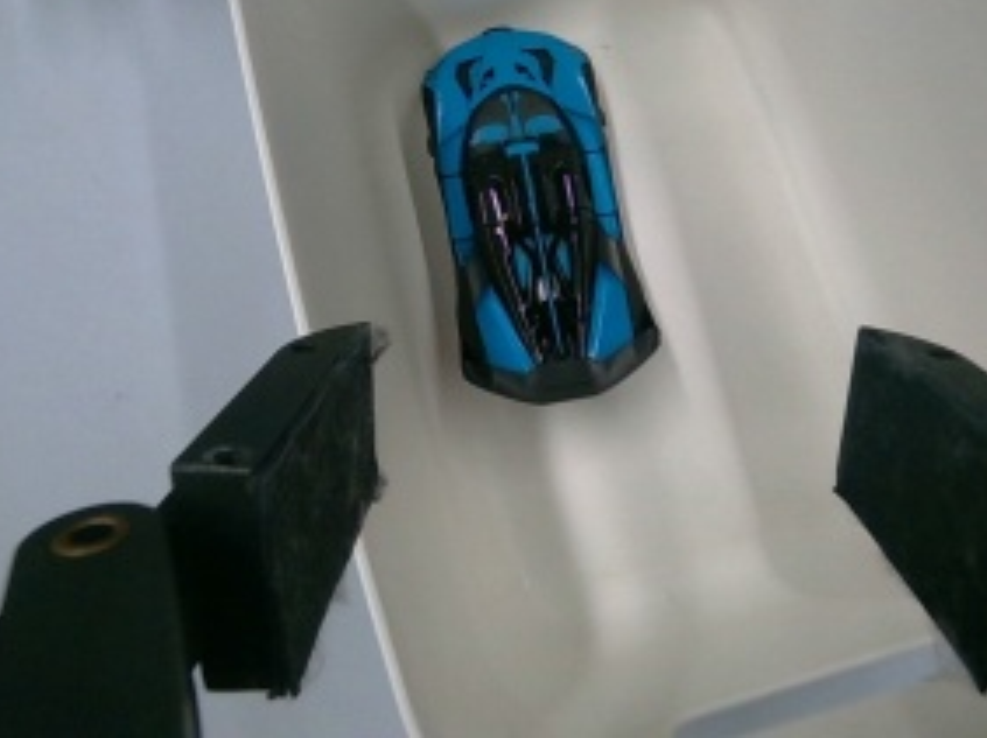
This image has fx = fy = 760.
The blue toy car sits 0.27 m from the camera.
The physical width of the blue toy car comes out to 0.06 m.
